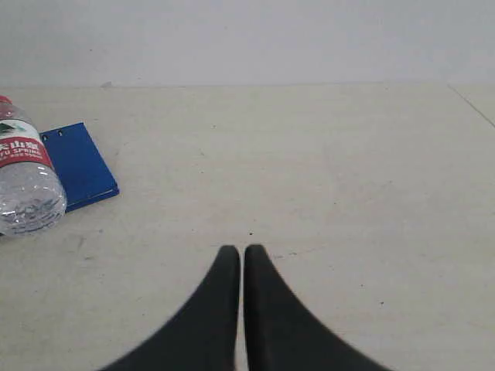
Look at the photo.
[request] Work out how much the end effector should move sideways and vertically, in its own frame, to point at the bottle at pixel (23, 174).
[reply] Left by 7.6 inches and down by 1.9 inches
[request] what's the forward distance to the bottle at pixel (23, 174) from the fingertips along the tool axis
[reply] 8.5 inches
